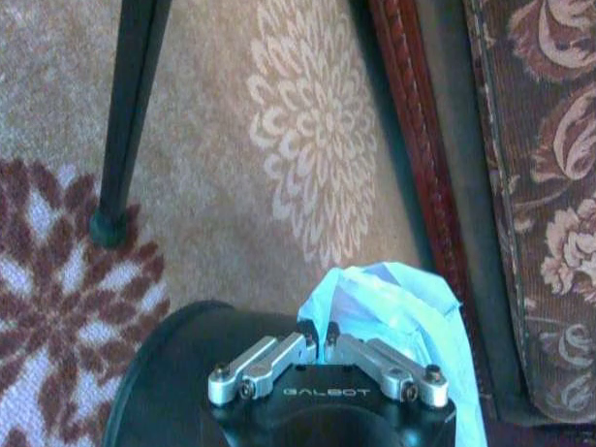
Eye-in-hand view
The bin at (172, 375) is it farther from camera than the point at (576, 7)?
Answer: No
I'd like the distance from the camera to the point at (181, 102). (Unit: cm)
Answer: 38.5
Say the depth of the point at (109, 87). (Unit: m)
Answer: 0.325
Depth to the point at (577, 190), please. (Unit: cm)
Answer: 58.9
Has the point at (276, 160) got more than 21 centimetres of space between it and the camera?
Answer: Yes
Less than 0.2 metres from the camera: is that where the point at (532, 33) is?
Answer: No
